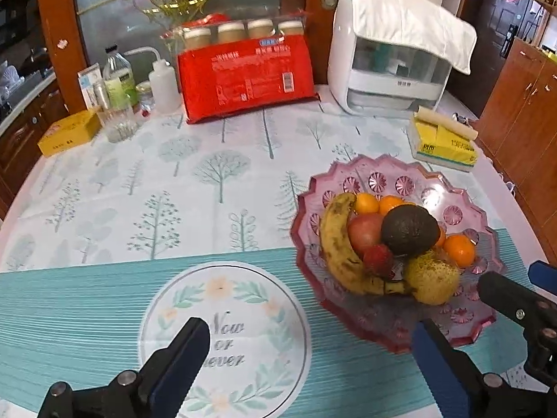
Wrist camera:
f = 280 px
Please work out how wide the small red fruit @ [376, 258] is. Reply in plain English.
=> 3.2 centimetres
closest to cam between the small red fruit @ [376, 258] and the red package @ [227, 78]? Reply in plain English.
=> The small red fruit sits closer.
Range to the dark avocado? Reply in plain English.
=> It's about 27.0 centimetres away.
